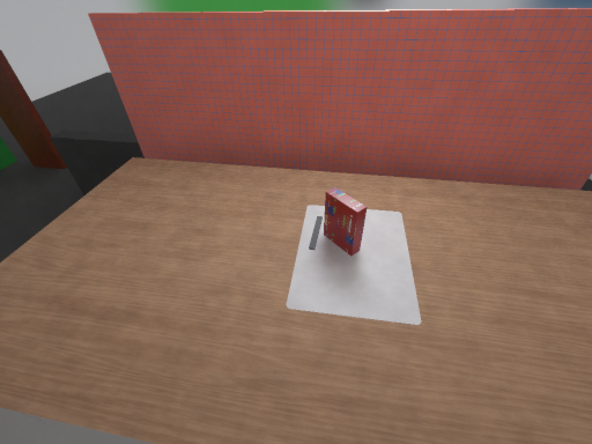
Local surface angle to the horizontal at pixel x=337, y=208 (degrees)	90
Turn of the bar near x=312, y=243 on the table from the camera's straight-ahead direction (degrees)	14
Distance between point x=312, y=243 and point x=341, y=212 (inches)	5.9
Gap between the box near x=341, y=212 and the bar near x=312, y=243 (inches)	0.6
